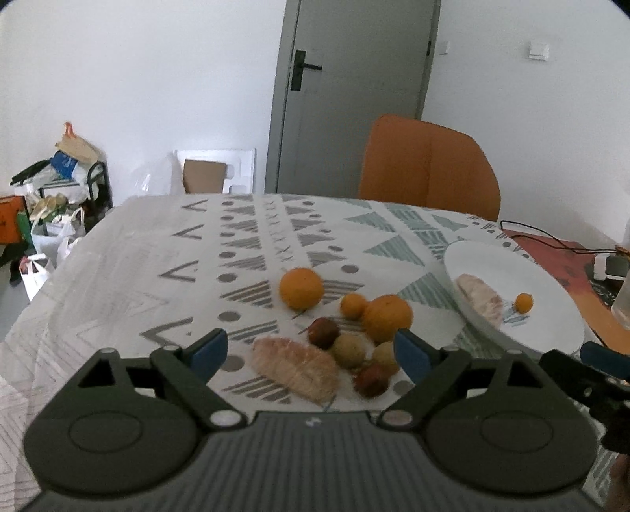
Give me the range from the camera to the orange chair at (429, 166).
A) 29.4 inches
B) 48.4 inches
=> A) 29.4 inches
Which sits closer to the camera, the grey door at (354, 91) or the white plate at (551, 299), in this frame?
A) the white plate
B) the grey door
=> A) the white plate
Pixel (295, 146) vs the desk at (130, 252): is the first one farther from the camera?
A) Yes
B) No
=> A) Yes
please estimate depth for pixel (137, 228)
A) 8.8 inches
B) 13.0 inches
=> B) 13.0 inches
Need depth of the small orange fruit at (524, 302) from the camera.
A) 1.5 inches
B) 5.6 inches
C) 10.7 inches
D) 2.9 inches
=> C) 10.7 inches
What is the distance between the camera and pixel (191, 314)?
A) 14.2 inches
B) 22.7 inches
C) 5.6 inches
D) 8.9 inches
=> D) 8.9 inches
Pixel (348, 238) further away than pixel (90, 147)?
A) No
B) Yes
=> A) No
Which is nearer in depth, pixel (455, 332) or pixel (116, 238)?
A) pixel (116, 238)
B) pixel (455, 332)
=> B) pixel (455, 332)
